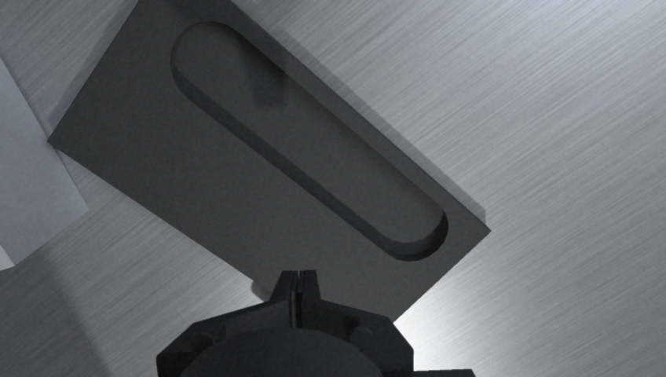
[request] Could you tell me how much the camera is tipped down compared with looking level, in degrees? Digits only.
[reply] 70
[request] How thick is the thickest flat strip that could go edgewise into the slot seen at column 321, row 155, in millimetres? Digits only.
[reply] 36
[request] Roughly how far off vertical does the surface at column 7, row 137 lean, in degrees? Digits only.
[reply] 0
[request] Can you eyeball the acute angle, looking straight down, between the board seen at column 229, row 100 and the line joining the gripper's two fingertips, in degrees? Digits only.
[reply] 42
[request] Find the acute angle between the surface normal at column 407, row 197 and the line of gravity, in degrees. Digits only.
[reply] 0
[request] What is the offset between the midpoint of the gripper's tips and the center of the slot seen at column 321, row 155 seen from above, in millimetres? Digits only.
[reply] 39
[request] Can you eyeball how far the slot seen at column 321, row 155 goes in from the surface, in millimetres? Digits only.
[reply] 7
